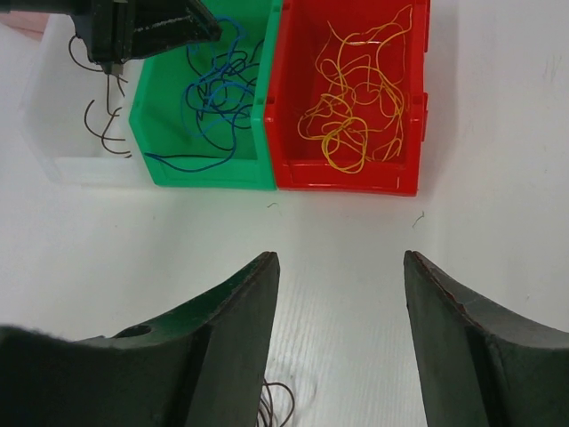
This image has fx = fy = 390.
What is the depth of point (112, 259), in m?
0.379
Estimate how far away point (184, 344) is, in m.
0.064
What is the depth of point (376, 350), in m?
0.313
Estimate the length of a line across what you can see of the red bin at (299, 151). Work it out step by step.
Real size: about 12.2 cm
Edges: (268, 94), (427, 98)
Size in pixels = sqrt((427 - 268)^2 + (98 - 94)^2) = 159 px
